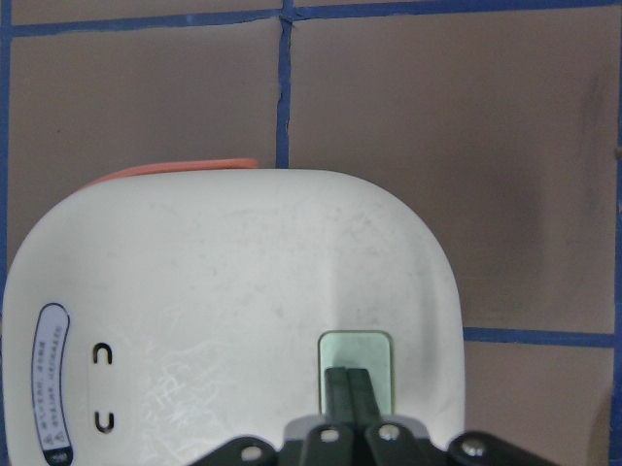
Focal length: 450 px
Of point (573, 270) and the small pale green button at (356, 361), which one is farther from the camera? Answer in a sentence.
In this photo, of the small pale green button at (356, 361) and point (573, 270), the more distant one is point (573, 270).
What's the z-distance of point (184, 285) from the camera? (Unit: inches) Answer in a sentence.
Seen from the camera, point (184, 285) lies at a depth of 6.5 inches.
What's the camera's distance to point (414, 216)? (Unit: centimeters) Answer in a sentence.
Seen from the camera, point (414, 216) lies at a depth of 17.3 centimeters.
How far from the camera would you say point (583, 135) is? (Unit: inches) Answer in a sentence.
The depth of point (583, 135) is 12.6 inches.
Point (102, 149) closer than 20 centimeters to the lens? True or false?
false
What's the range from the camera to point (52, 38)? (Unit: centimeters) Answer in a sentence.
From the viewpoint of this photo, point (52, 38) is 38.1 centimeters away.
